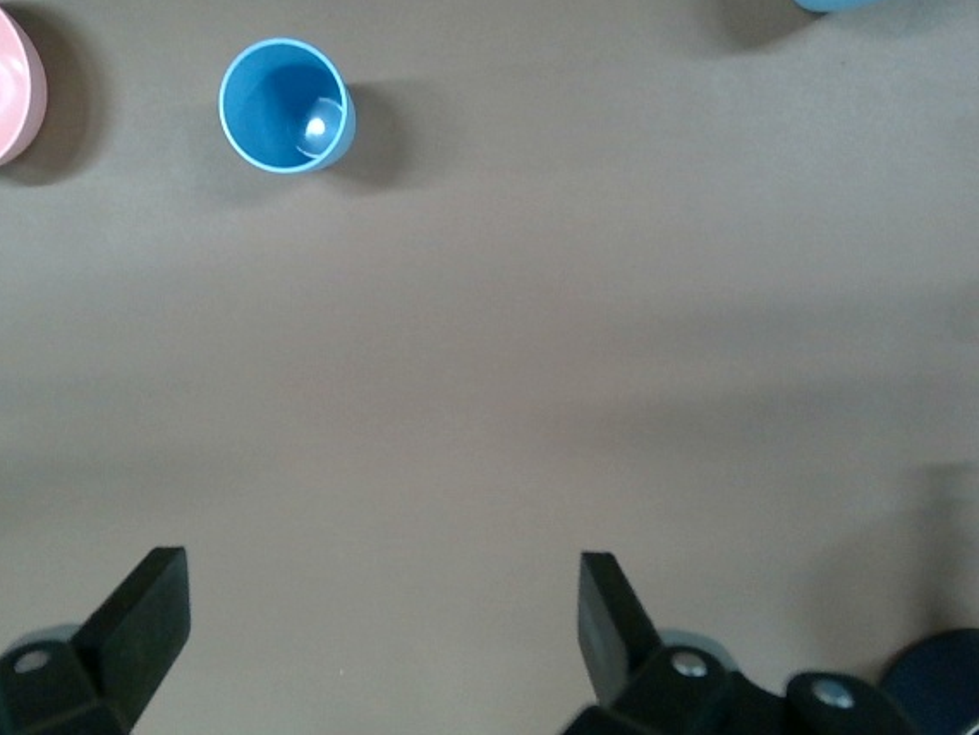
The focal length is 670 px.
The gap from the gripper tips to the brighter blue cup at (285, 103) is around 39.5 cm.
